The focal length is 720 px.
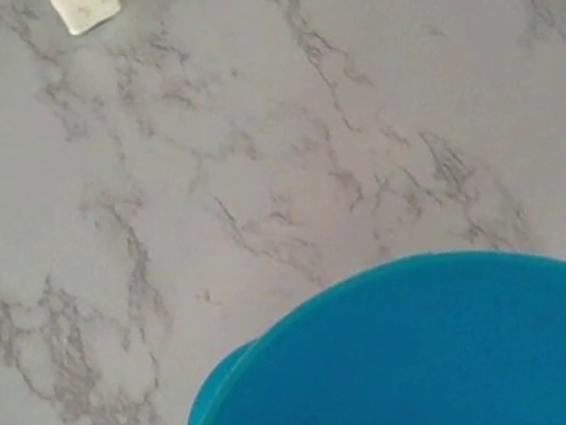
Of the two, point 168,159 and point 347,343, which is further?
point 168,159

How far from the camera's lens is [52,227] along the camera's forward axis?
425 mm

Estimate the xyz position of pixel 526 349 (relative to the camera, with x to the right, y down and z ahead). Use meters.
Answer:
(0.036, 0.020, 0.114)

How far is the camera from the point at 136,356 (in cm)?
39.7

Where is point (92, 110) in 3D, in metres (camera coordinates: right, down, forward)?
(-0.123, -0.066, 0.448)

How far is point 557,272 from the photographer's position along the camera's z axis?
10.6 centimetres

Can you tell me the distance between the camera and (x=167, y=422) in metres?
0.384

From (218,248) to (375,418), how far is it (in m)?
0.299

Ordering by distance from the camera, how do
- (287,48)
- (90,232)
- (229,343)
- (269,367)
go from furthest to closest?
(287,48) → (90,232) → (229,343) → (269,367)

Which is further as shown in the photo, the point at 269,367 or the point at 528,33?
the point at 528,33

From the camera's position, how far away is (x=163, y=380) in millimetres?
392

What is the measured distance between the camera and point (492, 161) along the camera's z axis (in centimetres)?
41.9

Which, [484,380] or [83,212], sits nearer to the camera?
[484,380]

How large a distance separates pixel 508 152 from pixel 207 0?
20.8 centimetres

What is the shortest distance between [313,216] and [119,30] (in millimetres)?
183

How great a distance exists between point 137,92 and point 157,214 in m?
0.085

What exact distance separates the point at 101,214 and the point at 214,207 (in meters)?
0.069

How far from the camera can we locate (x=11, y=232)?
0.426m

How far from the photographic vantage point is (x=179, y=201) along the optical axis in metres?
0.424

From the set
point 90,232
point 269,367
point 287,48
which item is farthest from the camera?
point 287,48

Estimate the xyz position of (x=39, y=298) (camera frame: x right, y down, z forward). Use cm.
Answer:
(-14.5, 5.1, 41.1)

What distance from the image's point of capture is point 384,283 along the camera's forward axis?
105 millimetres
